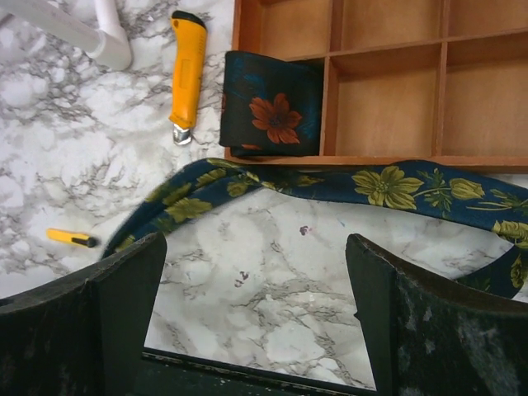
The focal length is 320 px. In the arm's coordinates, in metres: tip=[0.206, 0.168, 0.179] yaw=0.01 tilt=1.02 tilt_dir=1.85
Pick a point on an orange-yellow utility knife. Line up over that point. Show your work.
Orange-yellow utility knife: pixel (190, 28)
Spot straight below the gripper: (333, 235)
Offset right in the picture ≈ -0.139 m
Offset up in the picture ≈ 0.222 m
Picture right, in the arm's axes = (cos(yaw), sin(yaw)) = (cos(0.01), sin(0.01)) = (1.000, 0.010)
Picture up, in the arm's axes = (-sin(yaw), cos(yaw)) = (-0.010, 1.000)
Move = offset right × picture right + offset up × picture up = -0.139 × (1.000, 0.010) + 0.222 × (-0.010, 1.000) = (-0.141, 0.221) m
Target = tip + move = (0.206, 0.168) + (-0.141, 0.221) = (0.065, 0.389) m
Length of the move = √((-0.141)² + 0.221²) = 0.262 m
Lined up to begin with (within 0.02 m)? 0.262 ≥ 0.02, so no
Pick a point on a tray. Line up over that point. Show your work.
Tray: pixel (426, 76)
Spot straight below the gripper: (333, 235)
Offset right in the picture ≈ 0.084 m
Offset up in the picture ≈ 0.131 m
Picture right, in the arm's axes = (cos(yaw), sin(yaw)) = (cos(0.01), sin(0.01)) = (1.000, 0.010)
Picture up, in the arm's axes = (-sin(yaw), cos(yaw)) = (-0.010, 1.000)
Move = offset right × picture right + offset up × picture up = 0.084 × (1.000, 0.010) + 0.131 × (-0.010, 1.000) = (0.083, 0.132) m
Target = tip + move = (0.206, 0.168) + (0.083, 0.132) = (0.289, 0.300) m
Length of the move = √(0.083² + 0.132²) = 0.156 m
Lined up to begin with (within 0.02 m)? 0.156 ≥ 0.02, so no
